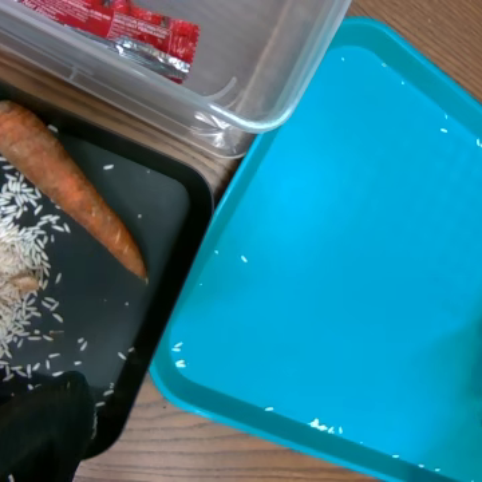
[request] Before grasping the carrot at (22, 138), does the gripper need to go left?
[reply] yes
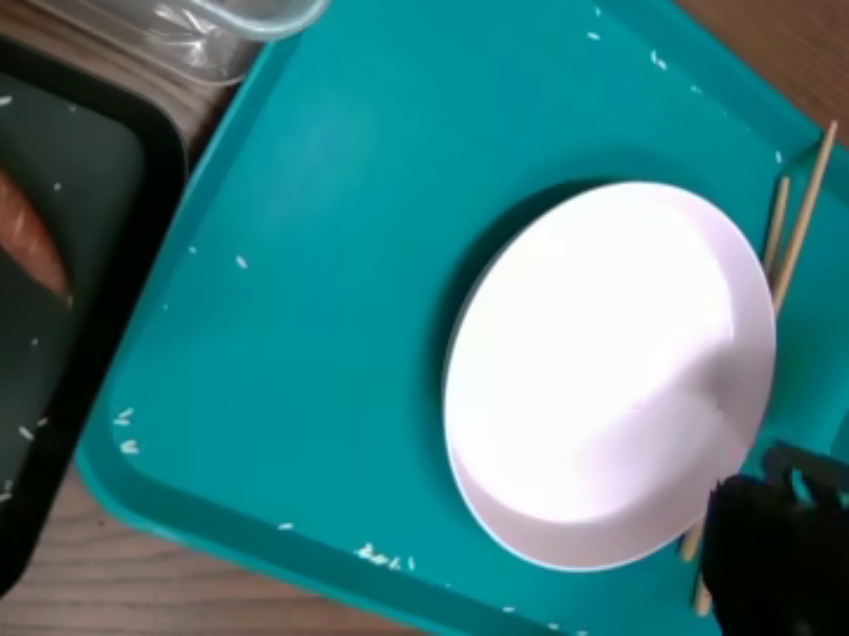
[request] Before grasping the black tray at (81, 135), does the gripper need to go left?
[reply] yes
